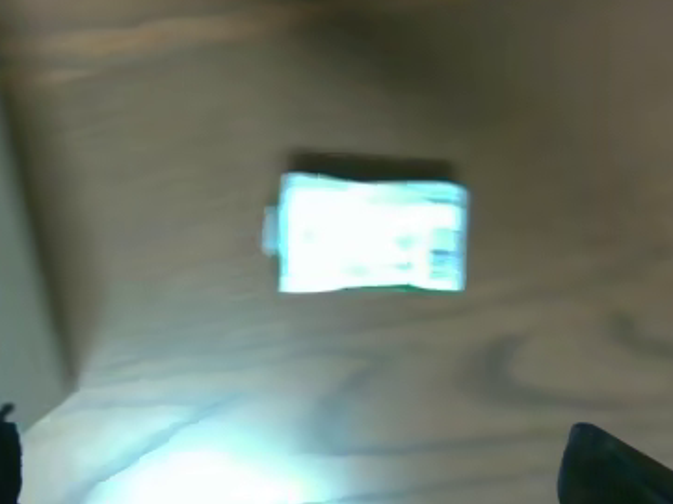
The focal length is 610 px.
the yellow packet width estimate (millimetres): not in frame
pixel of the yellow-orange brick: can't see any yellow-orange brick
